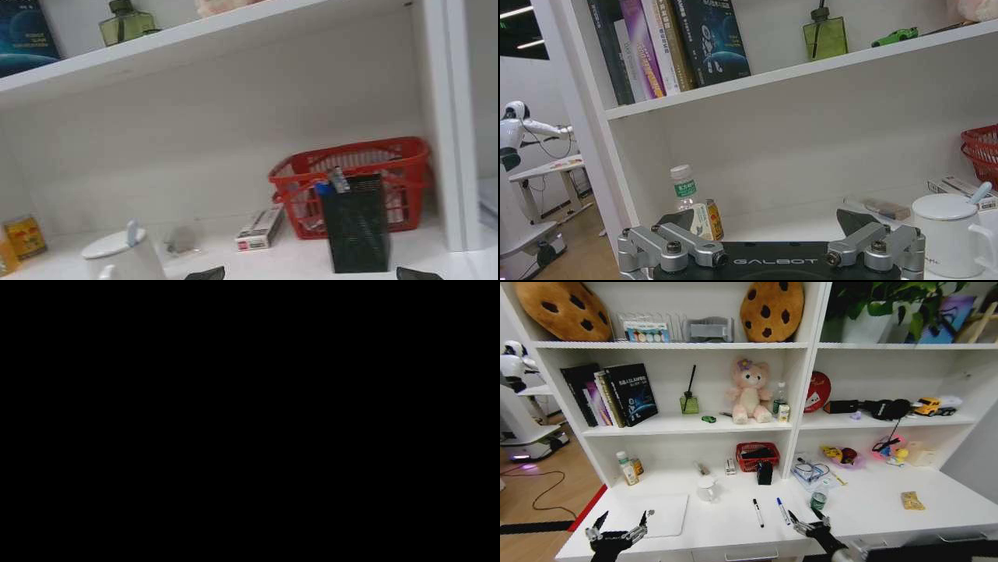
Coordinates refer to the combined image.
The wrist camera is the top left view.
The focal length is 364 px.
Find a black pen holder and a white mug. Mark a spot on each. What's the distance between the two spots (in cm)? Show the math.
Black pen holder: at (358, 234), depth: about 44.0 cm
White mug: at (126, 276), depth: about 45.0 cm
Difference across the image: about 29.2 cm
Depth difference = 45.0 - 44.0 = 1.0 cm
Distance = sqrt(difference across the image^2 + depth difference^2) = sqrt(29.2^2 + 1.0^2) = 29.2 cm
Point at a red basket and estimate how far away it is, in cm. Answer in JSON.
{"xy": [402, 198], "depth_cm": 52.2}
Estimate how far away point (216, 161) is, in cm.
75.2
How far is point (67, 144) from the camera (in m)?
0.834
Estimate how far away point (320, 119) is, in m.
0.671
